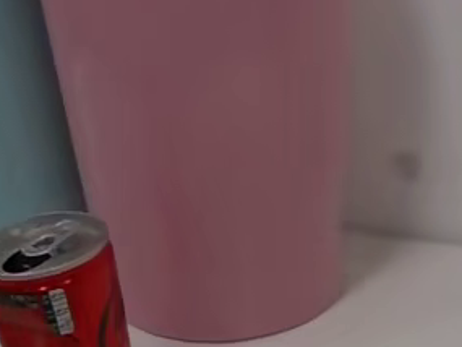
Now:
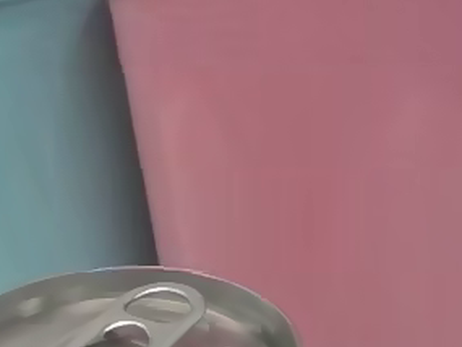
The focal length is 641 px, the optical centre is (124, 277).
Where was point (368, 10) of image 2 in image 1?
out of view
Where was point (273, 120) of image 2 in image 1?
[125, 1]
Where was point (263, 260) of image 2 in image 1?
[131, 110]
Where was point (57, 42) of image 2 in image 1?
out of view
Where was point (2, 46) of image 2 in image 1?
out of view
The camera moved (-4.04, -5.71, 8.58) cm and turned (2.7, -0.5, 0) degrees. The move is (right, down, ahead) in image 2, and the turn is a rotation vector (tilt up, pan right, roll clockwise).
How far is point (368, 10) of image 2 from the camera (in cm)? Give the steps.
Same point in image 1: out of view, so can't triangulate
Depth ≈ 16.2 cm
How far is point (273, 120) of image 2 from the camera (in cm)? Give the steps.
Same point in image 1: (125, 1)
Lens distortion: small
Without the rotation = (125, 1) rotated by (-2.7, 0.5, 0) degrees = (131, 36)
Shift in x = 131 - 273 = -142 px
Pixels from centre = 131 - 124 = 7 px
Depth = (focal length * move right - pixels from centre * move ahead) / shift = (641 * (-4.04) - 7 * 8.58) / (-142) = (-2589.64 - 60.06) / (-142) = -2649.7 / (-142) = 18.7 cm
